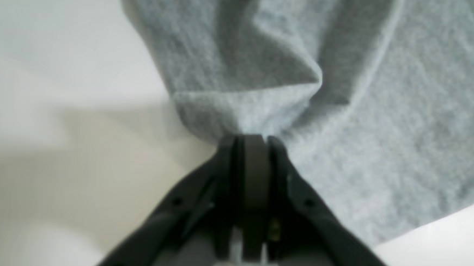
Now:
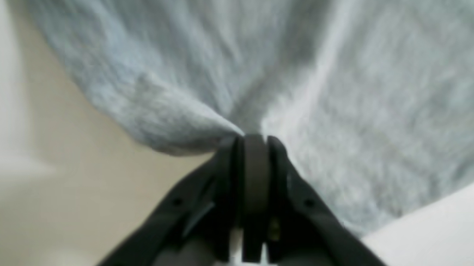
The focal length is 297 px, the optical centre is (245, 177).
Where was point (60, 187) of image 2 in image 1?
out of view
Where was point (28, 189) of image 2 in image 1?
out of view
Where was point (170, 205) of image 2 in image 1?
on the gripper
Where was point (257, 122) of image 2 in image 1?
out of view
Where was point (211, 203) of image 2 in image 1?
on the gripper
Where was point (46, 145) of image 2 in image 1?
out of view
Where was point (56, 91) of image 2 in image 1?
out of view
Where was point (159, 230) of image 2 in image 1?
on the gripper
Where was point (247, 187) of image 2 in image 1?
on the gripper
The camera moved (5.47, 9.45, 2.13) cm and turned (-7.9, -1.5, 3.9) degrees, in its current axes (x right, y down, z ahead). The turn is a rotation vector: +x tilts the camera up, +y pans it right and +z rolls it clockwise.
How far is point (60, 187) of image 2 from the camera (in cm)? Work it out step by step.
In image 1: out of view, so can't triangulate
Estimated depth ≈ 15.9 cm
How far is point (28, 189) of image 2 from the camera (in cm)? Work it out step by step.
In image 1: out of view, so can't triangulate
Estimated depth ≈ 15.7 cm
